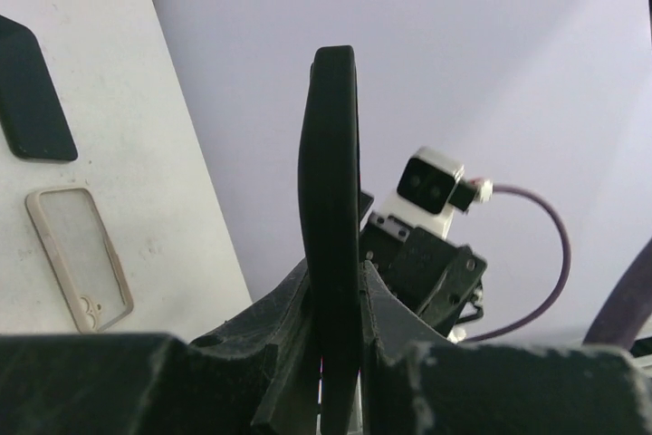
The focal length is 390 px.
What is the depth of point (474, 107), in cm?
78.4
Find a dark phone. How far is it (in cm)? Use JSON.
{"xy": [5, 45], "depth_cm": 37.3}
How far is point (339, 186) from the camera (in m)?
0.085
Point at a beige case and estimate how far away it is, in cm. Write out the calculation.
Location: (62, 208)
Edges: (53, 187), (111, 324)
Apparent size = sqrt((111 - 53)^2 + (324 - 187)^2) = 149 px
True size: about 15.2 cm
Depth = focal length * true size / apparent size = 390 * 15.2 / 149 = 39.8 cm
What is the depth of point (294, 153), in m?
0.796
